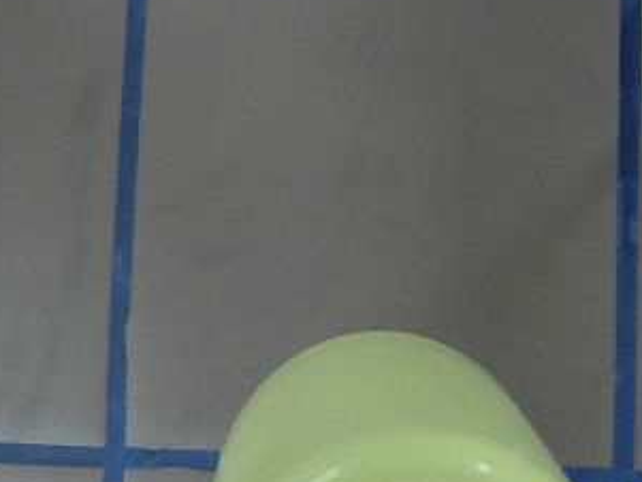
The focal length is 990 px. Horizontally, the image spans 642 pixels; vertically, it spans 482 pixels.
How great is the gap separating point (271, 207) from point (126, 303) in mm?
84

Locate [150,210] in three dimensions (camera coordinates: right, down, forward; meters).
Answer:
(-0.083, -0.015, 0.481)

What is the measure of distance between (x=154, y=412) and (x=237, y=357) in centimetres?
4.8

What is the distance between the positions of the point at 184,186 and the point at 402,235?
0.108 metres

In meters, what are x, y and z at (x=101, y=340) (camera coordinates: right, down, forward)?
(-0.106, 0.048, 0.479)

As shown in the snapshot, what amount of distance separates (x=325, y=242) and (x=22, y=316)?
0.153m

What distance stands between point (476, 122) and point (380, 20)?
0.068m

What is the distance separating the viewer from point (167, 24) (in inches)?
19.23

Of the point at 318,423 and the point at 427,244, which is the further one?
the point at 427,244

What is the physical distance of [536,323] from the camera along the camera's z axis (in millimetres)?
456

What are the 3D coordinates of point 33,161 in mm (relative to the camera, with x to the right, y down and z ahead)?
(-142, -39, 490)

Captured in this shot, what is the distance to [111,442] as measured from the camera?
18.64 inches

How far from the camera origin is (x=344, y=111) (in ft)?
1.558

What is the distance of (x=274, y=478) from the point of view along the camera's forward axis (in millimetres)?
139

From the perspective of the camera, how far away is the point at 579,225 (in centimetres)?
45.8

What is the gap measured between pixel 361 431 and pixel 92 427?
1.188 feet

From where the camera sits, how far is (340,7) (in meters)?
0.479

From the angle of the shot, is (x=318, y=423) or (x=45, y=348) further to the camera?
(x=45, y=348)

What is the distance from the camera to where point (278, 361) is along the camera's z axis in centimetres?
46.8

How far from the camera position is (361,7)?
47.8cm

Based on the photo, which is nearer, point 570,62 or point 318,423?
point 318,423
